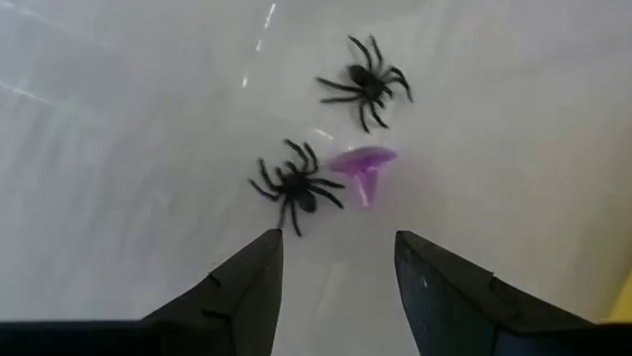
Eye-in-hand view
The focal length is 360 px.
Prompt: the depth at the tiny purple mushroom-shaped trinket near <364, 165> in inches?
Response: 5.3 inches

Prompt: Of the surface at <620, 34> and the small black plastic spider near <295, 187>, which sits deeper in the scene?
Response: The surface at <620, 34>

Prompt: What's the range from the camera to the white tabletop near <93, 134> in inches?
Response: 4.6 inches

